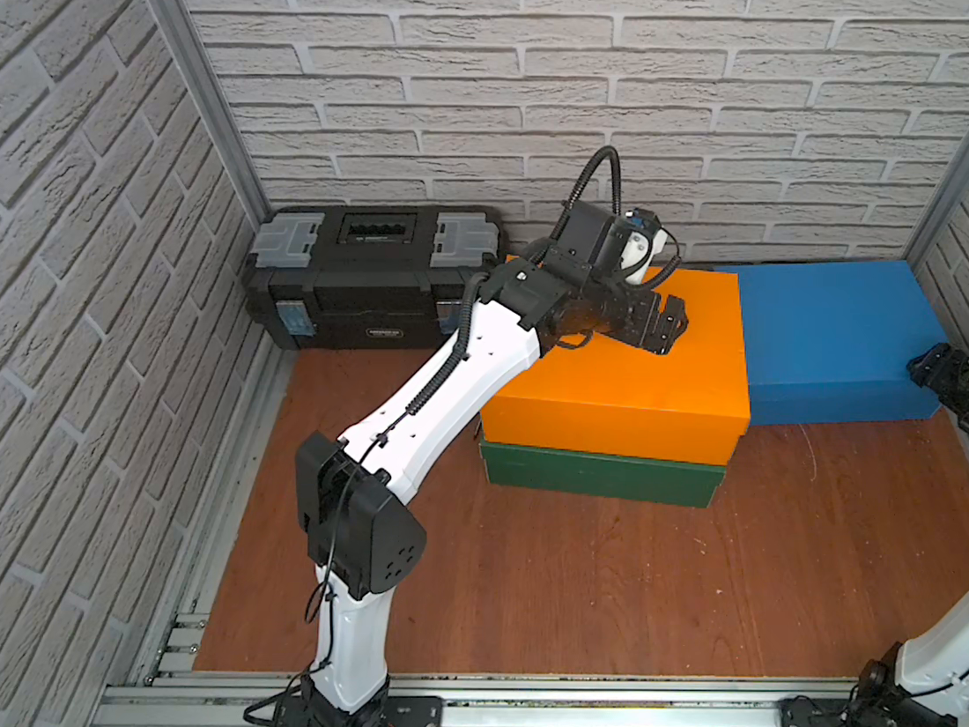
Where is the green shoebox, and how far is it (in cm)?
(516, 465), 89.6 cm
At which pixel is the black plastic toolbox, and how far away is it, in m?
(314, 277), 0.990 m
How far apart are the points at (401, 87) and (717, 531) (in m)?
0.81
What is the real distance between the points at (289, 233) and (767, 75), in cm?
79.0
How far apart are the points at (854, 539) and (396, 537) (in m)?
0.70
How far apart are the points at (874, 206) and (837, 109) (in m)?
0.23
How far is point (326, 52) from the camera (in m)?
0.93
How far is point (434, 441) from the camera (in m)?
0.51
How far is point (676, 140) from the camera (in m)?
1.05
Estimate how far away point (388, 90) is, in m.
0.97
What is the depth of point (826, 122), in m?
1.02
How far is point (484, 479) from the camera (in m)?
0.95
